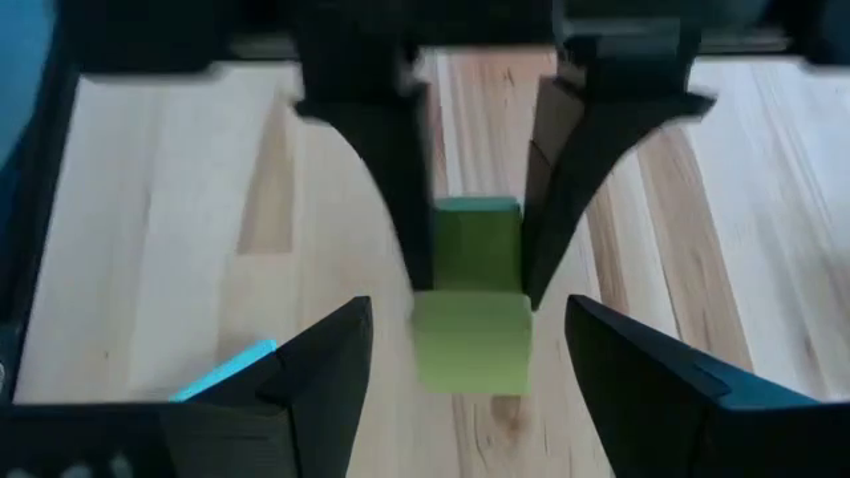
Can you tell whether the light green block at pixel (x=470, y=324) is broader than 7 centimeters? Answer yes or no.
no
